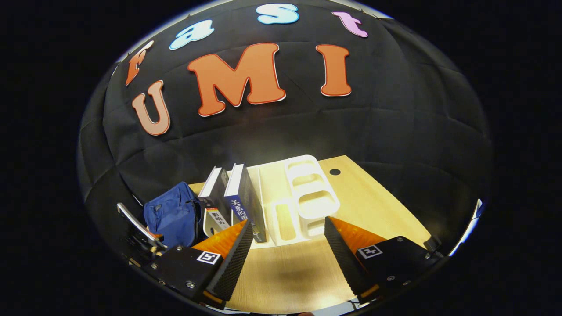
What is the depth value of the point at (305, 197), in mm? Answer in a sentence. The point at (305, 197) lies at roughly 340 millimeters from the camera.
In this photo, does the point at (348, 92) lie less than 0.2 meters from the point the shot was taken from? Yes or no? no
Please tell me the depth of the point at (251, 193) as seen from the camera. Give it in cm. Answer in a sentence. The point at (251, 193) has a depth from the camera of 37.5 centimeters.
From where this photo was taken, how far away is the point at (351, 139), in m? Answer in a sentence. The distance from the camera to the point at (351, 139) is 0.673 meters.
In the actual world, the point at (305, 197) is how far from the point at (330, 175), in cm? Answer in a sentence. The estimated distance from the point at (330, 175) to the point at (305, 197) is 31.2 centimeters.
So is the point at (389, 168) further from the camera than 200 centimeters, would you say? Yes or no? no
